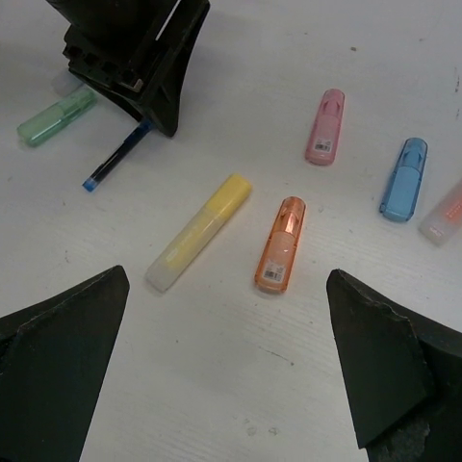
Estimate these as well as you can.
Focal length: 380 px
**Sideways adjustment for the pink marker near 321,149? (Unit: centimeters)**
Looks like 7.7 cm to the right.

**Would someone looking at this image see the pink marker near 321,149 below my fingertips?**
No.

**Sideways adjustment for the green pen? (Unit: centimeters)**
Looks like 19.1 cm to the left.

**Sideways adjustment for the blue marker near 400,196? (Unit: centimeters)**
Looks like 14.0 cm to the right.

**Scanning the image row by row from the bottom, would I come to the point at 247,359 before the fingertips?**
Yes.

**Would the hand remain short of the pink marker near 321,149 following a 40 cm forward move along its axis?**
no

